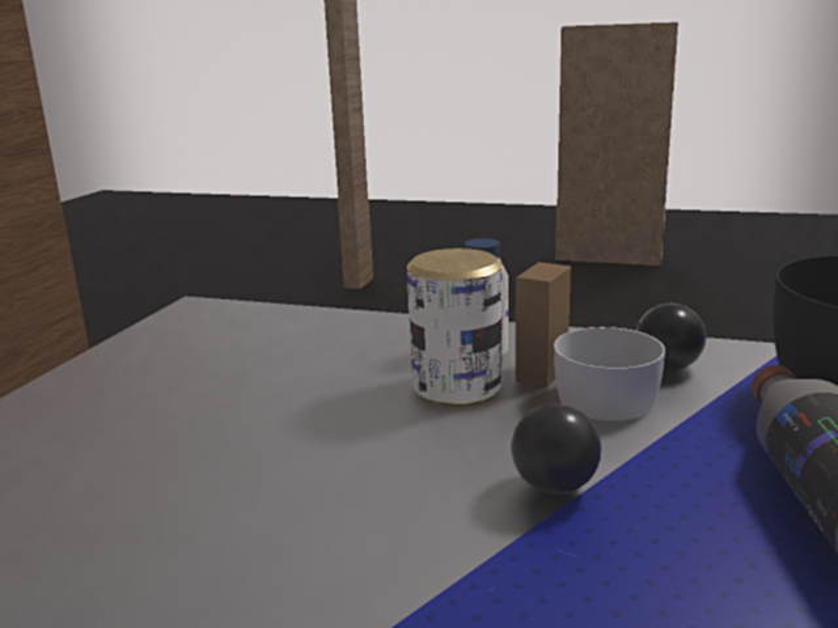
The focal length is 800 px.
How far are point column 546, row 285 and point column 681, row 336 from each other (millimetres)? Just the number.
121
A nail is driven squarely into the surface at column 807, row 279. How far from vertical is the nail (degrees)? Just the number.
88
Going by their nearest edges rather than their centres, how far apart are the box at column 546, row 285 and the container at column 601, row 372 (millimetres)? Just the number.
8
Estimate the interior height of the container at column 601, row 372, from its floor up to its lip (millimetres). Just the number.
43
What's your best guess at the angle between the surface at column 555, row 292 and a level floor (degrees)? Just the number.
90
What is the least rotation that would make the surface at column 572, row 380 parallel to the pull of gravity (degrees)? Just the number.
4
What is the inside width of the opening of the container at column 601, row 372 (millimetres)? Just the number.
81
